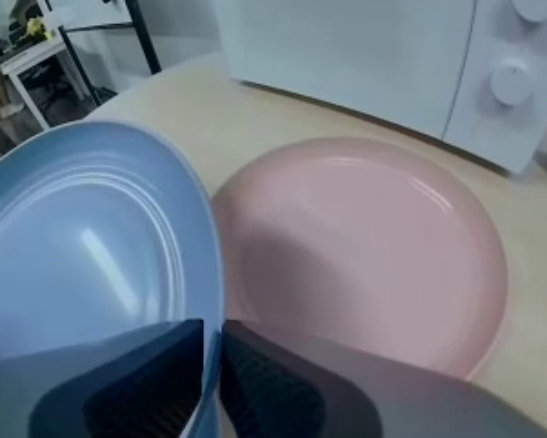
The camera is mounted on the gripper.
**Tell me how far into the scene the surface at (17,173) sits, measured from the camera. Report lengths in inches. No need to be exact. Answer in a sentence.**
Along the camera's viewing axis, the surface at (17,173) is 6 inches out.

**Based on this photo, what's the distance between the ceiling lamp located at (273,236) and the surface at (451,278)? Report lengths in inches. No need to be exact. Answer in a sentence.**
This photo doesn't show any ceiling lamp.

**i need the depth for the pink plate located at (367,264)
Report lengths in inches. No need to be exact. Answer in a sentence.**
The pink plate located at (367,264) is at a depth of 9 inches.

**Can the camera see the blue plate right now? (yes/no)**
yes

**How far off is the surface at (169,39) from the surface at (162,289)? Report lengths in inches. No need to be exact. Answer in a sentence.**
Measured point to point, the surface at (162,289) and the surface at (169,39) are 55 inches apart.

